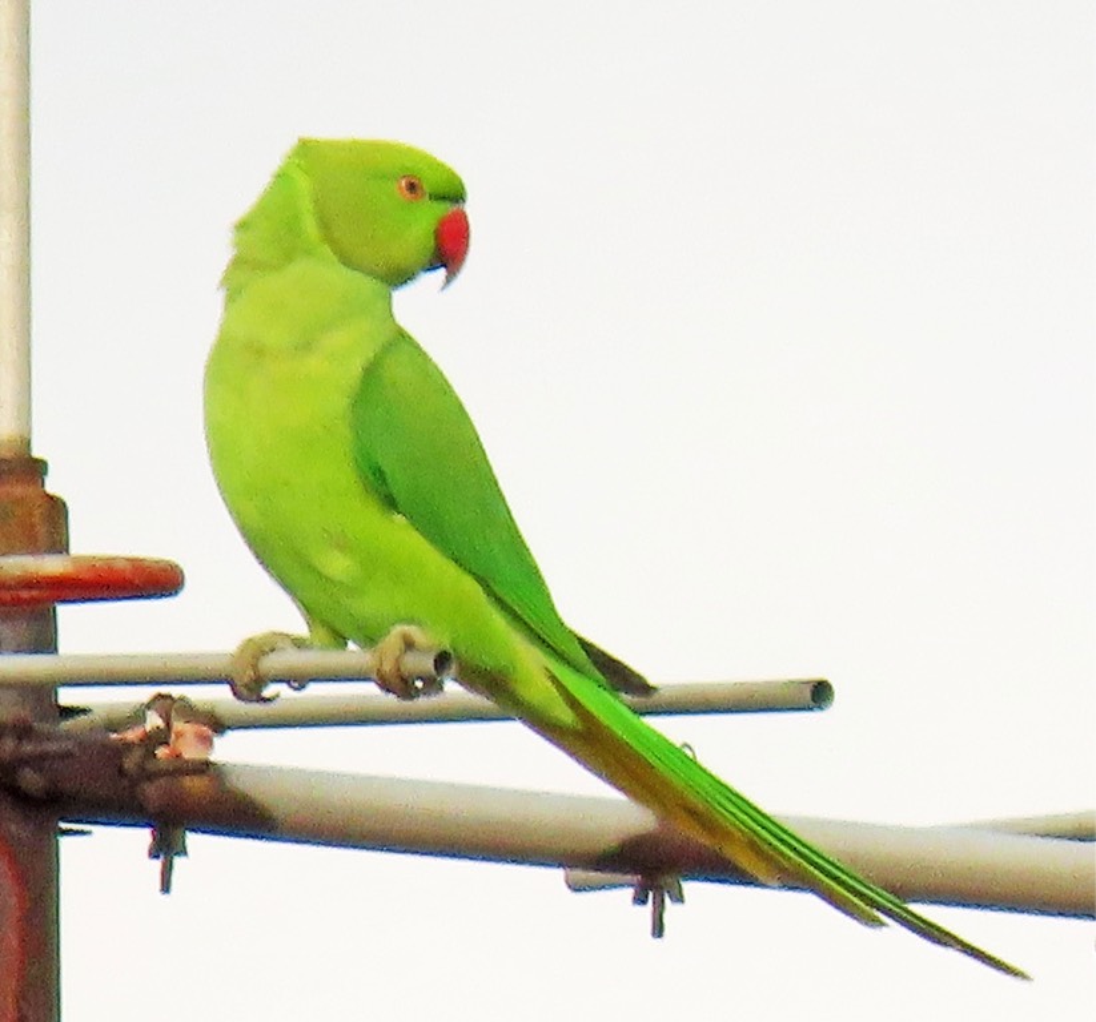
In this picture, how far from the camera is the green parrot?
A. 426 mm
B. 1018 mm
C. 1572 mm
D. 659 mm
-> B
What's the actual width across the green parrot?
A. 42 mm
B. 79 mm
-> B
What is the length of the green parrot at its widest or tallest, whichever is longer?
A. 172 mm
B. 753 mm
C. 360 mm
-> C
